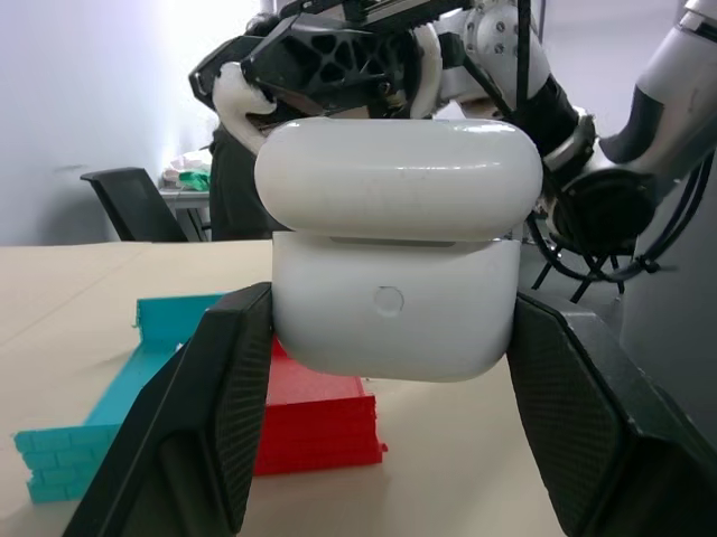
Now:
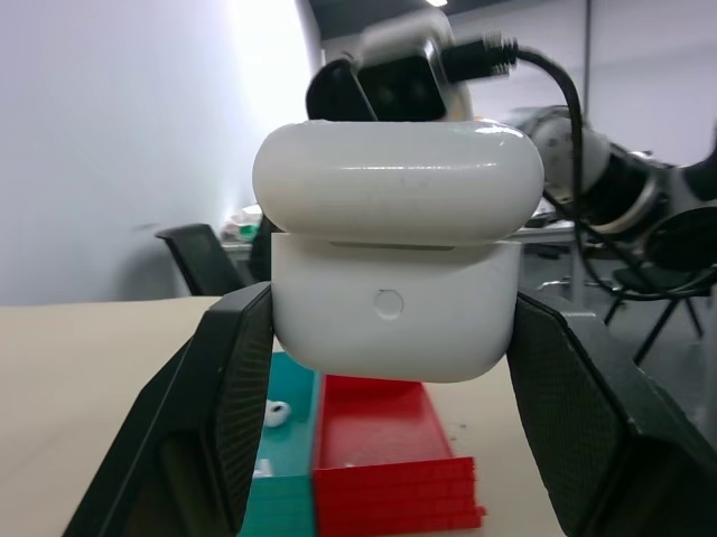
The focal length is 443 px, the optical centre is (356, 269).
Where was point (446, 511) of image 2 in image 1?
[348, 448]
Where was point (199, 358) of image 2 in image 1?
on the gripper
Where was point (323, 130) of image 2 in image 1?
on the gripper
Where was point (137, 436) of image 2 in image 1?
on the gripper
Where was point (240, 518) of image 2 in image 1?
on the gripper
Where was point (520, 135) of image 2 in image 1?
on the gripper
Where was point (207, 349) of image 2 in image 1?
on the gripper
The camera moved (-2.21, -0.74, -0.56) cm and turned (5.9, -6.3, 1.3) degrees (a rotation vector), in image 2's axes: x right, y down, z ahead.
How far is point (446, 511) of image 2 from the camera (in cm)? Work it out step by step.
Same point in image 1: (348, 448)
Lens distortion: small
Without the rotation = (348, 448) rotated by (-5.9, 6.3, -1.3) degrees = (403, 504)
Shift in x = 403 - 446 = -43 px
Pixels from centre = 403 - 356 = 47 px
Depth = (focal length * move right - pixels from centre * move ahead) / shift = (443 * (-2.21) - 47 * (-0.56)) / (-43) = (-979.03 - (-26.32)) / (-43) = -952.71 / (-43) = 22.2 cm
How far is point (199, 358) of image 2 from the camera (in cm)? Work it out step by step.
Same point in image 1: it moves with the camera, so can't triangulate
Estimated depth ~ 6.7 cm
